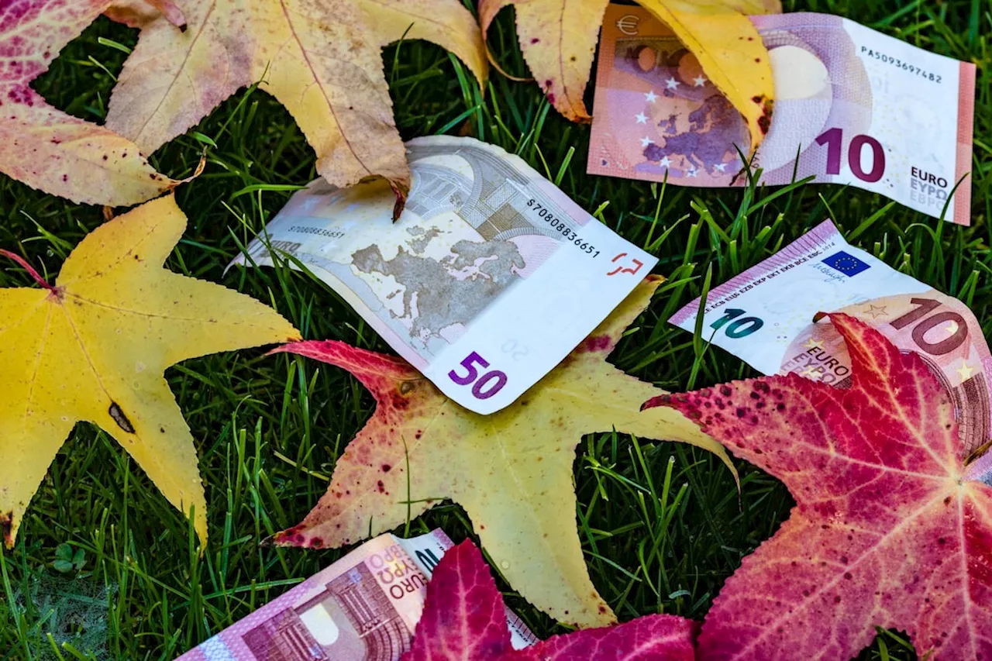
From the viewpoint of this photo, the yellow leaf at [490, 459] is 45.8 centimetres away.
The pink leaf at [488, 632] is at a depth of 41.8 centimetres.
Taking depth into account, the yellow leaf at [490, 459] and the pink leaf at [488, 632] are 6.1 centimetres apart.
